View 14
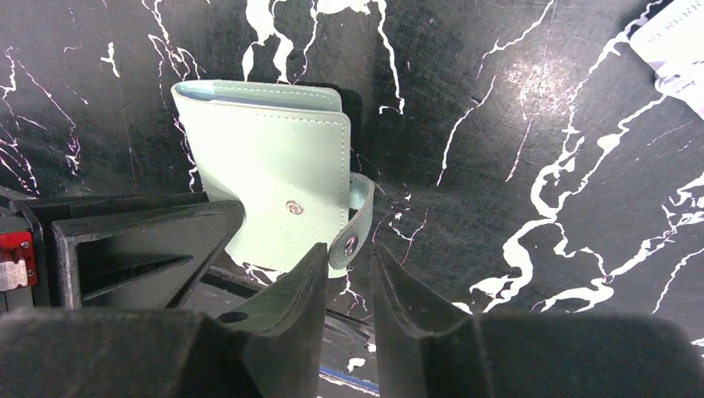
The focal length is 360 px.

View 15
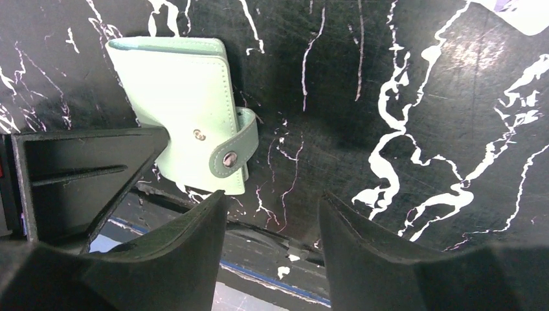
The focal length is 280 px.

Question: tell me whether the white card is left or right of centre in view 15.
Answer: right

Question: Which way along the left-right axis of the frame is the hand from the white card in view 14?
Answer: left

